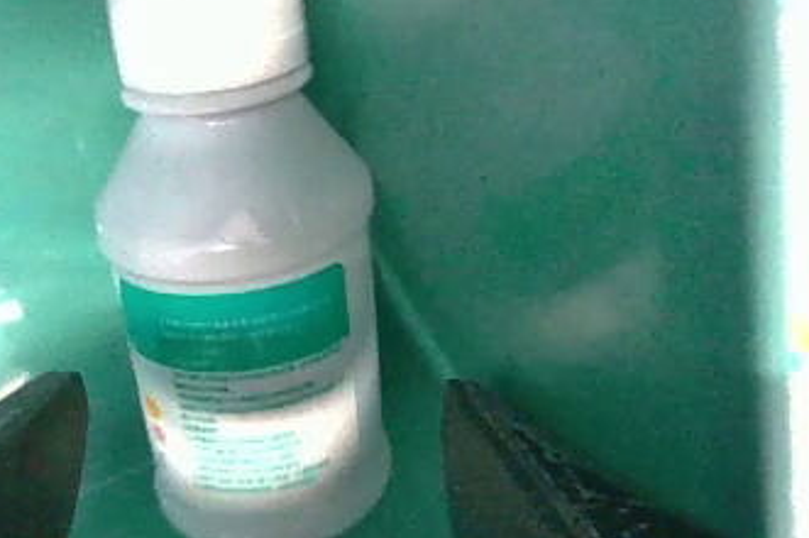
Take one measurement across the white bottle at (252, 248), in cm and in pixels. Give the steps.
Actual span: about 4.1 cm
Endpoints: (109, 258), (368, 241)
Span in the image = sqrt((368 - 109)^2 + (258 - 241)^2) = 260 px
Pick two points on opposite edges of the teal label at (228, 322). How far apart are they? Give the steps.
Actual span: about 3.6 cm
Endpoints: (128, 331), (347, 313)
Span in the image = sqrt((347 - 128)^2 + (331 - 313)^2) = 220 px
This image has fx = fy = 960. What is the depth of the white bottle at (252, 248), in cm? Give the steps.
Depth = focal length * actual span / span in the image = 960 * 4.1 / 260 = 15.1 cm
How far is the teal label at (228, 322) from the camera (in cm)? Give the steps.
Depth = focal length * actual span / span in the image = 960 * 3.6 / 220 = 15.7 cm
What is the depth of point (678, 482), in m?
0.091
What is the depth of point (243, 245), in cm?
14.2
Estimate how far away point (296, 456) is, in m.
0.158
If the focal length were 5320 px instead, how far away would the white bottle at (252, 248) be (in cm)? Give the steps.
Depth = focal length * actual span / span in the image = 5320 * 4.1 / 260 = 83.9 cm
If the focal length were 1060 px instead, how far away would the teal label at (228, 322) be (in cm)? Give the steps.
Depth = focal length * actual span / span in the image = 1060 * 3.6 / 220 = 17.3 cm
